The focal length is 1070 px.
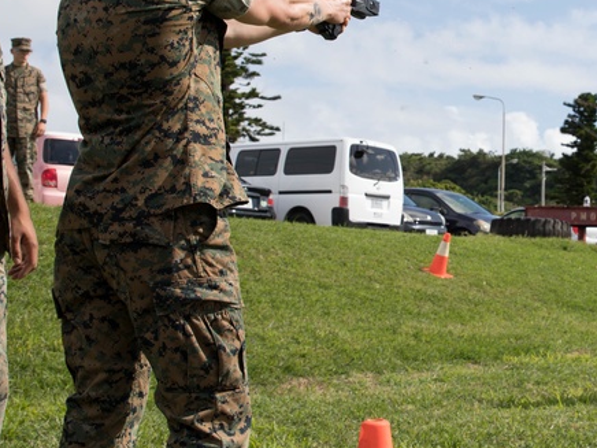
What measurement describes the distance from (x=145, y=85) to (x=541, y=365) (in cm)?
727

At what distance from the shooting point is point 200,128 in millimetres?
2845

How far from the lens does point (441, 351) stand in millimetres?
10626

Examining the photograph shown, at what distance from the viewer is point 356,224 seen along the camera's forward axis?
20074 mm

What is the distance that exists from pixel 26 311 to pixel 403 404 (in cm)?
396

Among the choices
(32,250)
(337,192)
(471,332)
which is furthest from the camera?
(337,192)

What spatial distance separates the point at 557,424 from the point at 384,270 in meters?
8.46

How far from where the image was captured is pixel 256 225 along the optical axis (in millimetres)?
15335

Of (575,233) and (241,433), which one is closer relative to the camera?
(241,433)

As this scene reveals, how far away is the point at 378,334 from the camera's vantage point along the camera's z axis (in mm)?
10974

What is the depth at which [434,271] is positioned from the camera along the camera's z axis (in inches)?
586

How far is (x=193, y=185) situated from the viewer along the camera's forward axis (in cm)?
277

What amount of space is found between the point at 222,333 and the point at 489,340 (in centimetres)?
882

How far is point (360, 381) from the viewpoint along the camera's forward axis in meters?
8.97

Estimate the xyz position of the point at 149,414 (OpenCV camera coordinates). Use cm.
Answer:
(-90, 116, 663)

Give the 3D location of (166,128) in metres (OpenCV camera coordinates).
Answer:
(-0.34, -0.25, 2.81)

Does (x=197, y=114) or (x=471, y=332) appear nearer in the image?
(x=197, y=114)

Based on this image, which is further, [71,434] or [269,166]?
[269,166]

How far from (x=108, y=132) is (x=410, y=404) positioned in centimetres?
475

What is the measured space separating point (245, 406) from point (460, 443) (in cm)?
292

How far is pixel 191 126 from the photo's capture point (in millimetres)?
2826

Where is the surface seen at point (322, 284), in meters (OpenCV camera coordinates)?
(0.30, 0.73, 12.90)

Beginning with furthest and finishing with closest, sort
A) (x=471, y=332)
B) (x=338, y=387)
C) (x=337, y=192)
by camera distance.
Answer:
(x=337, y=192) → (x=471, y=332) → (x=338, y=387)
